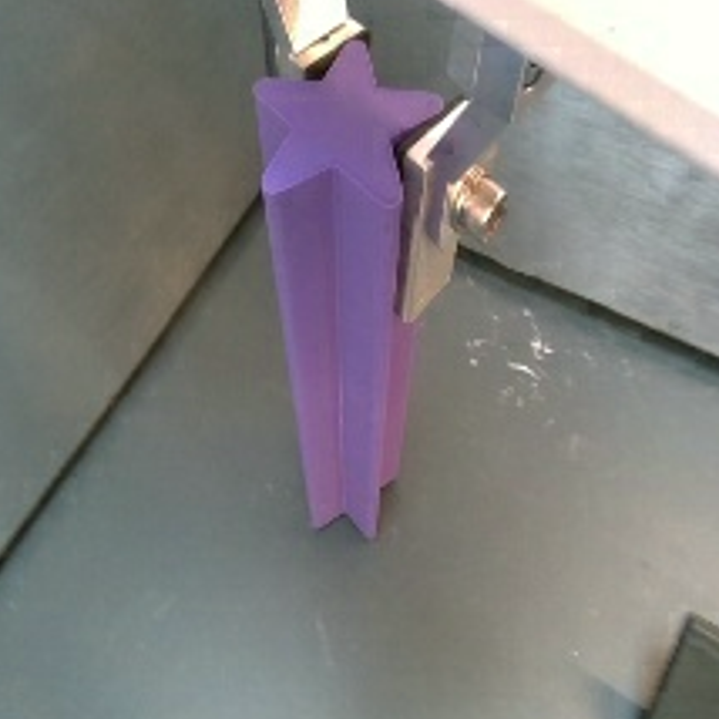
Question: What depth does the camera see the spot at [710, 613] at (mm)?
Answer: The range from the camera to the spot at [710, 613] is 218 millimetres.

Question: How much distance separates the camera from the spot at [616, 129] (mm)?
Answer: From the viewpoint of this photo, the spot at [616, 129] is 271 millimetres away.

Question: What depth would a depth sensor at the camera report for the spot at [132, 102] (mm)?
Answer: The z-distance from the camera to the spot at [132, 102] is 272 millimetres.

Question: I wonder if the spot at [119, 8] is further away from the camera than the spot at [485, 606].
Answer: Yes.

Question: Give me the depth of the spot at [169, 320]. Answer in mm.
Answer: The distance from the camera to the spot at [169, 320] is 281 millimetres.

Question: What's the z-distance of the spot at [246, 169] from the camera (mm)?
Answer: The depth of the spot at [246, 169] is 321 millimetres.

